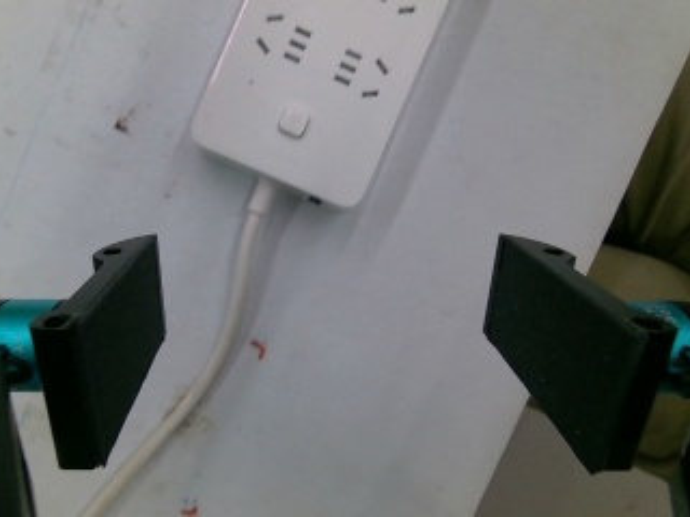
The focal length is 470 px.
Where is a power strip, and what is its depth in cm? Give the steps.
Location: (313, 76)
Opposite edges: (232, 35), (400, 108)
Size in the image = sqrt((400 - 232)^2 + (108 - 35)^2) = 183 px
Actual size: about 8.4 cm
Distance = focal length * actual size / size in the image = 470 * 8.4 / 183 = 21.6 cm
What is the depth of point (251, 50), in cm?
21.4
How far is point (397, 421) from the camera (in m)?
0.251
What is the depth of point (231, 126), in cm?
21.4
